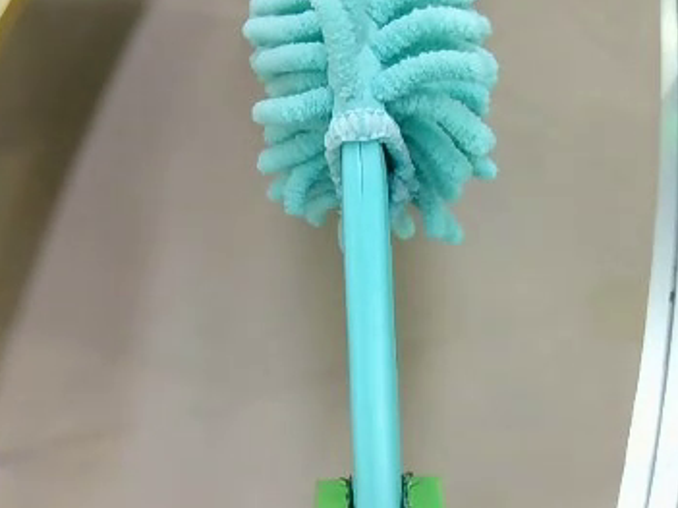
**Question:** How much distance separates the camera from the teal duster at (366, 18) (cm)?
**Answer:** 15.5 cm.

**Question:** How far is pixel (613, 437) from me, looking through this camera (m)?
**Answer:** 0.405 m.

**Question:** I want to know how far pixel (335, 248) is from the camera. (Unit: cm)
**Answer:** 45.4 cm.

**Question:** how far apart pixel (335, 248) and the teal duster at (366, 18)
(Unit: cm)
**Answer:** 30.3 cm.

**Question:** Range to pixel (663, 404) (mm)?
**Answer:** 545 mm.

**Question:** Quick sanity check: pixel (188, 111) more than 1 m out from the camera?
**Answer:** Nope.

